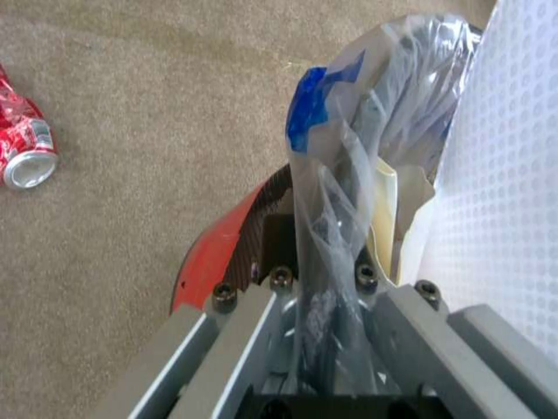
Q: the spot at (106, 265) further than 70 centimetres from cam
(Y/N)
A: N.
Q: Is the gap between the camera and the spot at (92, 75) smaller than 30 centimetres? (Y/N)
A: N.
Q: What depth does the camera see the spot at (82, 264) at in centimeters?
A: About 36.2 centimetres.
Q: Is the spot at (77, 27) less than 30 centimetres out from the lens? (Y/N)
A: N.
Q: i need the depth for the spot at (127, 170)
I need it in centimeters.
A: About 41.4 centimetres.
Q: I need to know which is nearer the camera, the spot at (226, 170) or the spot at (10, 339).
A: The spot at (10, 339).
